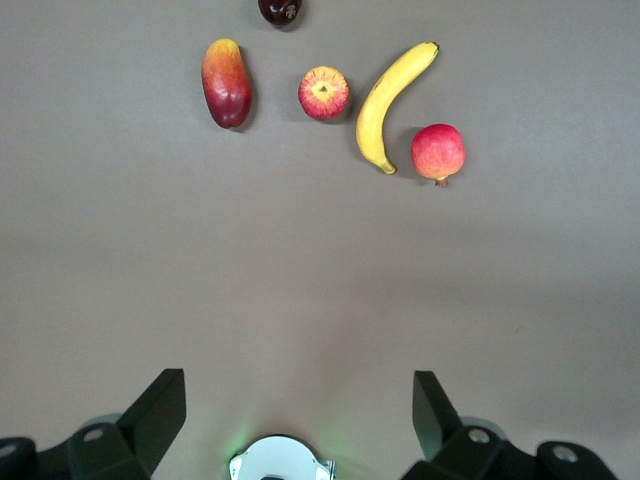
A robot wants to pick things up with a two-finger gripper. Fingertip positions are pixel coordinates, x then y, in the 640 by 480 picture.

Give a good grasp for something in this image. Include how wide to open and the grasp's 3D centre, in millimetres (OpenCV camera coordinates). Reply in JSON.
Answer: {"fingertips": [[359, 95], [397, 107]], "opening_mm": 60, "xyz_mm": [82, -212, 576]}

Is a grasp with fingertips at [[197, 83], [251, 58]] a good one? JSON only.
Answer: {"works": true}

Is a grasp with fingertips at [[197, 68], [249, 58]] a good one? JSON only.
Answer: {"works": true}

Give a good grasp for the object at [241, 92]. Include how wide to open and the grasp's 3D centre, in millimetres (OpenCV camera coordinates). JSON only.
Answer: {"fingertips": [[201, 94], [256, 77]], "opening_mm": 86, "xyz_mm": [-139, -233, 568]}

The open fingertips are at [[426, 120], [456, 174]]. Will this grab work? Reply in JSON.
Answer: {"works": true}

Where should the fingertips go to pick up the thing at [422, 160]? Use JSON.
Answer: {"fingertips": [[420, 179], [456, 125]]}

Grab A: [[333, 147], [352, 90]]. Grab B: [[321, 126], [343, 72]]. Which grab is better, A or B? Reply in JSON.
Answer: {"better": "B", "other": "slips"}

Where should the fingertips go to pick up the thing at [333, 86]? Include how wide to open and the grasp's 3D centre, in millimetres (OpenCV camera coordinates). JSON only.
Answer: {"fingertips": [[294, 105], [354, 86]], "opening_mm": 90, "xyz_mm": [2, -213, 557]}

